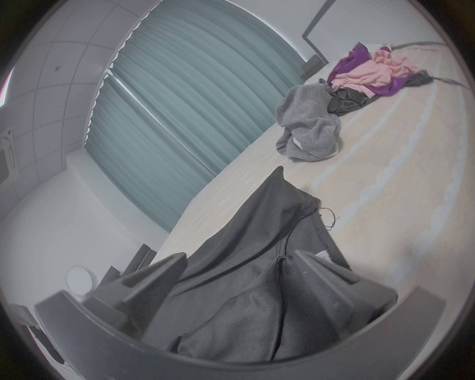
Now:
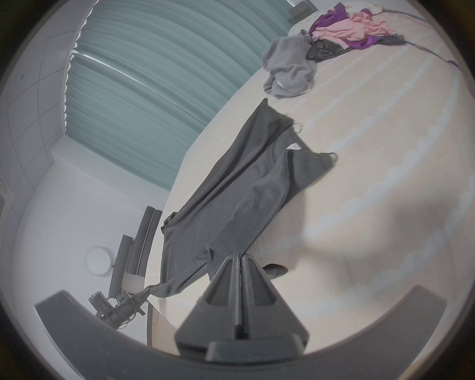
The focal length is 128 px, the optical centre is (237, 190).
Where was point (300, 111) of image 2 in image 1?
[329, 186]
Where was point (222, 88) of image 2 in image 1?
[235, 141]
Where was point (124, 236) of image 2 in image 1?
[111, 267]
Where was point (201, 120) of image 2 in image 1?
[211, 170]
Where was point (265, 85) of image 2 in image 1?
[278, 144]
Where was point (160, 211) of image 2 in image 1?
[154, 253]
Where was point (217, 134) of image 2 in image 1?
[221, 192]
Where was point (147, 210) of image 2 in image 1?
[141, 248]
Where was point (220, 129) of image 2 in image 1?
[225, 187]
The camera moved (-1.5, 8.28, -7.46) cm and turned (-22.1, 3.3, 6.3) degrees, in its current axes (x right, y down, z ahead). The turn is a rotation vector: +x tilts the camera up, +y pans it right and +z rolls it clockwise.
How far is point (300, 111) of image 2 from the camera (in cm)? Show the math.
Same point in image 1: (329, 186)
Lens distortion: too large to triangulate
Estimated depth ≈ 21.6 cm
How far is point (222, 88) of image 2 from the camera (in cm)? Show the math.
Same point in image 1: (235, 141)
Lens distortion: too large to triangulate
Estimated depth ≈ 116.9 cm
